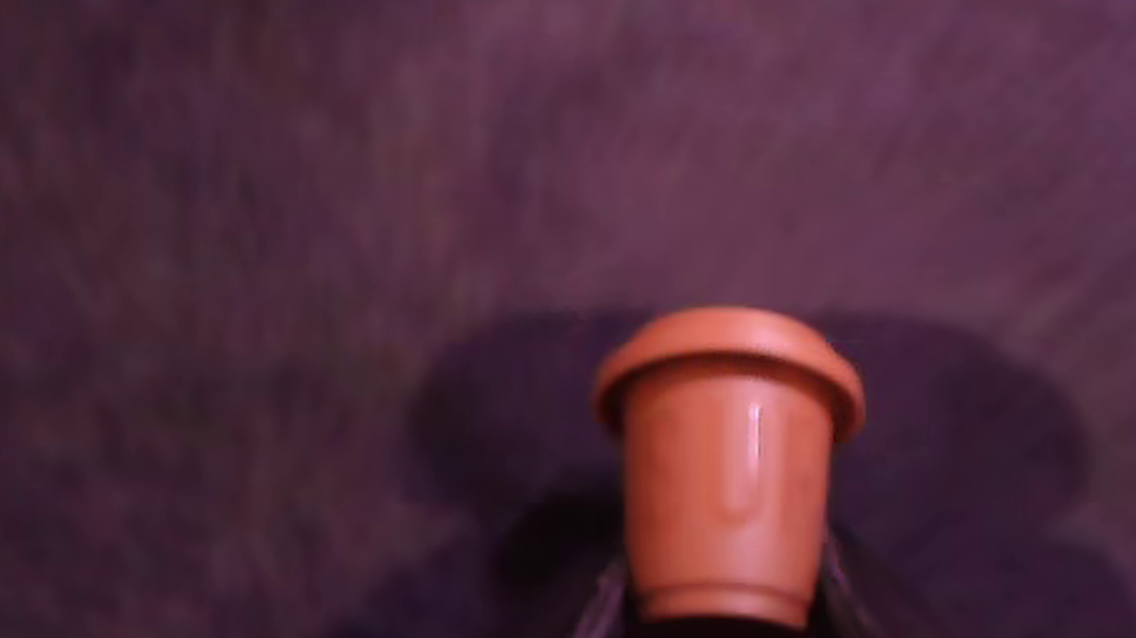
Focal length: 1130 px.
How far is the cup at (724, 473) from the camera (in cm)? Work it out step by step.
Actual size ≈ 3.2 cm
Endpoints: (717, 618), (734, 308)
Size in pixels = √((734 − 717)² + (618 − 308)²) = 310 px
Depth = focal length × actual size ÷ size in pixels = 1130 × 3.2 ÷ 310 = 11.7 cm
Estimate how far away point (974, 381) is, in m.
0.165
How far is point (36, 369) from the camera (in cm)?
14.0
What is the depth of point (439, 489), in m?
0.141
